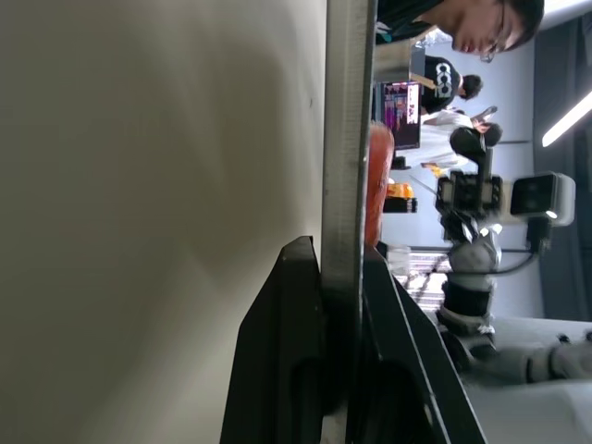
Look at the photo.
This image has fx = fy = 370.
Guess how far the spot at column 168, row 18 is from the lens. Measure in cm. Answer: 8.9 centimetres.
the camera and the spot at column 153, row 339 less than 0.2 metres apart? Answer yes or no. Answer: Yes.
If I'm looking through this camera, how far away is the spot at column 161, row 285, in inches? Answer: 3.4 inches.
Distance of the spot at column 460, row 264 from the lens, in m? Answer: 0.449 metres.
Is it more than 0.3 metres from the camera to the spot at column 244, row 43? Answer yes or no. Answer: No.
